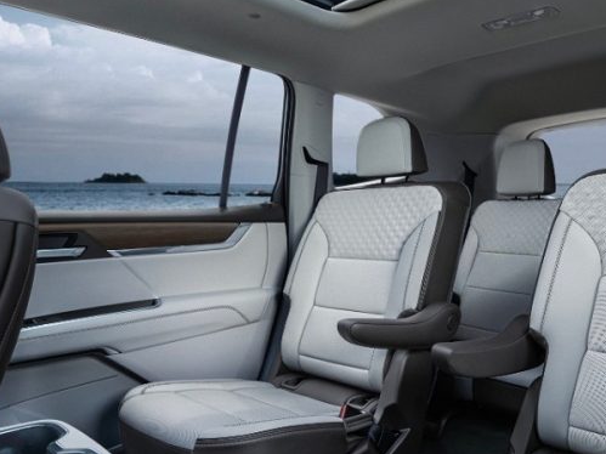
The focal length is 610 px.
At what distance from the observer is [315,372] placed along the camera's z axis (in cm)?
256

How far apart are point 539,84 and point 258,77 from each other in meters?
1.87

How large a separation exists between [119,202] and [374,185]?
1.20 meters

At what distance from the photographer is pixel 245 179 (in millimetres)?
3441

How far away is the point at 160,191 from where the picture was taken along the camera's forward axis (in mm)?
3188

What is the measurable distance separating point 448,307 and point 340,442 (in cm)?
66

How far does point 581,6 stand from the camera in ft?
9.12

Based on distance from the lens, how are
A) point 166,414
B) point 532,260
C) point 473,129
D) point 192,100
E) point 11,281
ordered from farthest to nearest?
point 473,129
point 192,100
point 532,260
point 166,414
point 11,281

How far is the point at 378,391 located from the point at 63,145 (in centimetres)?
426

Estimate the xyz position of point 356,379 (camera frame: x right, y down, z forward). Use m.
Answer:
(0.21, 0.60, 2.35)

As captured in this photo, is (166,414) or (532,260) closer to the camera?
(166,414)

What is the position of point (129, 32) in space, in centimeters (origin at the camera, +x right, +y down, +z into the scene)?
(-74, -85, 308)

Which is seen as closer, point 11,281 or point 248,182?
point 11,281

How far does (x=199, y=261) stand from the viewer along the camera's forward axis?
3.08 meters

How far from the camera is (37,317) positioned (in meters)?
2.57

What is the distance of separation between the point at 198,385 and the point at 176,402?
29 cm

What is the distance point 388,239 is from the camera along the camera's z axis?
253 cm

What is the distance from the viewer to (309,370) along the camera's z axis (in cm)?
260

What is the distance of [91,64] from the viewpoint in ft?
18.4

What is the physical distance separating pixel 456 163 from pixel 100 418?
11.2ft

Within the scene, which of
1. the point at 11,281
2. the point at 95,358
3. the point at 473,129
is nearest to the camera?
the point at 11,281

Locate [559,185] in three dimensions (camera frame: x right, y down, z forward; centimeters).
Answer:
(156, -26, 358)

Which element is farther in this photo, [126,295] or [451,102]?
[451,102]
